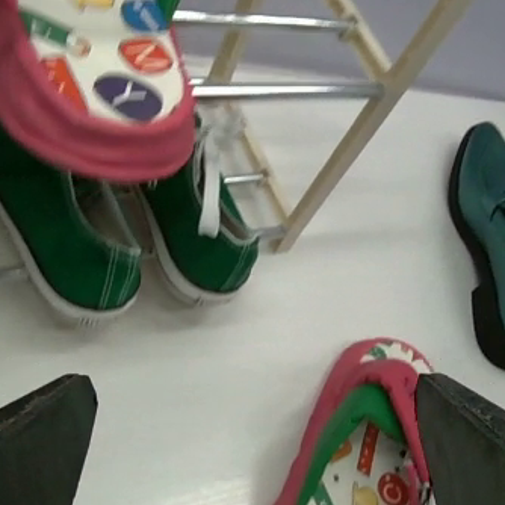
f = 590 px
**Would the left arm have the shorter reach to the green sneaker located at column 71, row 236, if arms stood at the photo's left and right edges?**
yes

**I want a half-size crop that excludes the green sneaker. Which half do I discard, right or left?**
left

